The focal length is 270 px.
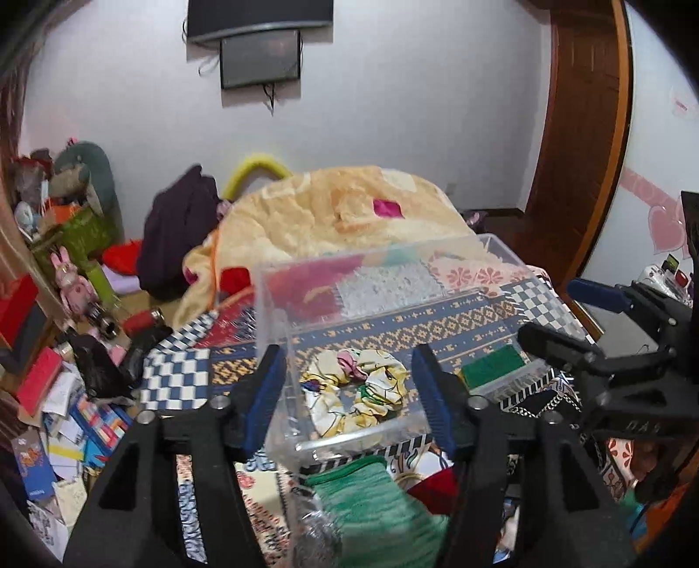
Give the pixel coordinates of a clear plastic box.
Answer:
(280, 280)

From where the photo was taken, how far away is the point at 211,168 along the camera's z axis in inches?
48.80

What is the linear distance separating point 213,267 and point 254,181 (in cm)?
97.6

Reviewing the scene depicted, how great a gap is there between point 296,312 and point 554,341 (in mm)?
227

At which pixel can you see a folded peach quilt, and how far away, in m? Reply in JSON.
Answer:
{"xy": [332, 214], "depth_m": 0.701}

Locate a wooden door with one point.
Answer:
(581,131)

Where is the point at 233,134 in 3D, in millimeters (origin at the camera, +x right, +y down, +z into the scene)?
(-616, -778, 1163)

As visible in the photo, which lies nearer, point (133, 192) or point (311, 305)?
point (311, 305)

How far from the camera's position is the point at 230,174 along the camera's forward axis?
51.11 inches

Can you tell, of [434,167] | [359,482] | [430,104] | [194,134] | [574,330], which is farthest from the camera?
[434,167]

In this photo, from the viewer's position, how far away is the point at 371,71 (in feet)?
3.714

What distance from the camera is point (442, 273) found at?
0.938ft

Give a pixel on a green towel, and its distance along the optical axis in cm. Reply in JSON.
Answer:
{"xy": [380, 503], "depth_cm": 11.8}

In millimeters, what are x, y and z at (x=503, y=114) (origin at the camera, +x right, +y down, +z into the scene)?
(1132, -1236, 1449)

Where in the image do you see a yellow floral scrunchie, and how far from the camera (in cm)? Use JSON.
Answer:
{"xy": [354, 389], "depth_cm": 20.7}

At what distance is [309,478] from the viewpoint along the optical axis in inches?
5.58

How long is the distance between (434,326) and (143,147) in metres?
1.620

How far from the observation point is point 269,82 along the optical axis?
1008 millimetres

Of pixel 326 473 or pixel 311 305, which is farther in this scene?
pixel 311 305

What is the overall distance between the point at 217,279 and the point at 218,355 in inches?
13.67

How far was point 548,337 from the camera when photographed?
0.110 m

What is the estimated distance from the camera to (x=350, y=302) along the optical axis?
10.85 inches
